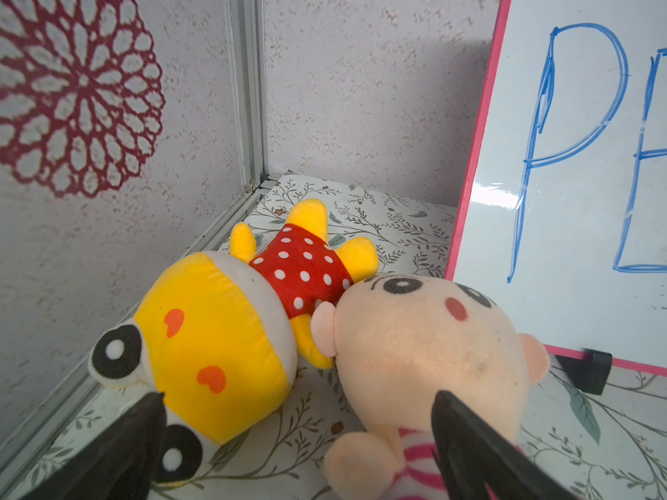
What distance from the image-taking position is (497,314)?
0.539ft

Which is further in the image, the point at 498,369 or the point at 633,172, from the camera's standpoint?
the point at 633,172

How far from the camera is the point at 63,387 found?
223 mm

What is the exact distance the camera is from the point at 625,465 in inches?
7.91

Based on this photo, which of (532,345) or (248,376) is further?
(532,345)

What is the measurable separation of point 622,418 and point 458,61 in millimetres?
356

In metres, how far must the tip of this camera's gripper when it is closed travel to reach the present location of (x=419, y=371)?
0.066

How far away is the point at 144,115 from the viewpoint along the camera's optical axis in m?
0.266

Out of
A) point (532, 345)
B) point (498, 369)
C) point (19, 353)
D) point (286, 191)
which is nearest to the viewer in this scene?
point (498, 369)

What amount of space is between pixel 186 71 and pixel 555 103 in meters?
0.357

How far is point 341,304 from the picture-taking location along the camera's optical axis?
0.601 ft

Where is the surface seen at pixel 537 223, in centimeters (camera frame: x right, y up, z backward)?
(15.4, 1.9, -23.0)

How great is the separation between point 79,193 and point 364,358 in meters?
0.260

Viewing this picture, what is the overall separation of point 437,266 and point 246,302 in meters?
0.233

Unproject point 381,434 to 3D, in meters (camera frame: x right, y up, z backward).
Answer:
(0.023, -0.088, -0.146)

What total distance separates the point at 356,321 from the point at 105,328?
0.265 m

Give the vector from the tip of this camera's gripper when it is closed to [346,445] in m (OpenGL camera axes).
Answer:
(0.015, -0.031, -0.031)

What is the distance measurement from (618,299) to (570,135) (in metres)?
0.119

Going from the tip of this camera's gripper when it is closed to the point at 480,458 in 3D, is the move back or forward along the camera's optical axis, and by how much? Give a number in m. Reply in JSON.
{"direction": "back", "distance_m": 0.019}

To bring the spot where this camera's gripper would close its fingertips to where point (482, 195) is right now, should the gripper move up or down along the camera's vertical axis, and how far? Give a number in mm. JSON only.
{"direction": "up", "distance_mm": 89}

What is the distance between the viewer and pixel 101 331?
10.17 inches

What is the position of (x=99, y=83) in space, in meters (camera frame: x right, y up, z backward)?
(-0.198, 0.132, -0.216)

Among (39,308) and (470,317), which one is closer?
(470,317)

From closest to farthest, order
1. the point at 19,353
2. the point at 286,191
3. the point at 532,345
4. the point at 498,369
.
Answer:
the point at 498,369 < the point at 532,345 < the point at 19,353 < the point at 286,191

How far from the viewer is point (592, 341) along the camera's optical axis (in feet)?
0.764

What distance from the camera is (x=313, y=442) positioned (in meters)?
0.185

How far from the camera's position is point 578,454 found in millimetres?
202
